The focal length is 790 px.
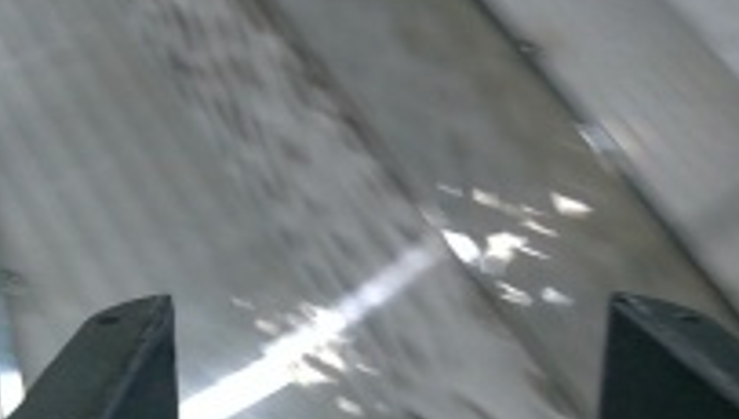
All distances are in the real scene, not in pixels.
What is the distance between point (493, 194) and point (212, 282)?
0.097 meters

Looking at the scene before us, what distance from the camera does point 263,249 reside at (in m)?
0.234

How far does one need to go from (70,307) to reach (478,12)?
7.21 inches

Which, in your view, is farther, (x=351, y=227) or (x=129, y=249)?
(x=351, y=227)

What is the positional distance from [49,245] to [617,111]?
200mm

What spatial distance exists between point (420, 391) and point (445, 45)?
5.13 inches

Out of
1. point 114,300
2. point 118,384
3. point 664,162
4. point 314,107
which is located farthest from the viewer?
point 664,162

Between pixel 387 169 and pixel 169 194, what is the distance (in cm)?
7.1

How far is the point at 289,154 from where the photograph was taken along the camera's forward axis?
10.06 inches

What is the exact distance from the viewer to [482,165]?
0.269 m

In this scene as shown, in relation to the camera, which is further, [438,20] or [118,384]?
[438,20]

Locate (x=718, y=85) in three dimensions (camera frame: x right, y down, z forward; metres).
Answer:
(0.132, -0.046, 0.314)

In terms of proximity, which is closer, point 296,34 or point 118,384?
point 118,384

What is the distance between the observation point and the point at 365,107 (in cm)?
26.9

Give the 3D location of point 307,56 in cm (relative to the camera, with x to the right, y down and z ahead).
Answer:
(-2.2, -5.2, 27.7)

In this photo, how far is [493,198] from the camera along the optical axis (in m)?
0.263

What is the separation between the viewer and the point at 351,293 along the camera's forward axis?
0.773 ft

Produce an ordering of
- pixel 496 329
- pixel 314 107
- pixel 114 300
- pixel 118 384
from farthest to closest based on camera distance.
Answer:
pixel 314 107 > pixel 496 329 > pixel 114 300 > pixel 118 384

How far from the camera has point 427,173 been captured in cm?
26.2

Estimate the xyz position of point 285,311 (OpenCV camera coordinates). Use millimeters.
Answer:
(-24, 30, 226)

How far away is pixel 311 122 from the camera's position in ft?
0.866

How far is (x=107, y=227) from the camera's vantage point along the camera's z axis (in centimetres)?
22.7

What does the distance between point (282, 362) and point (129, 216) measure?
63 mm
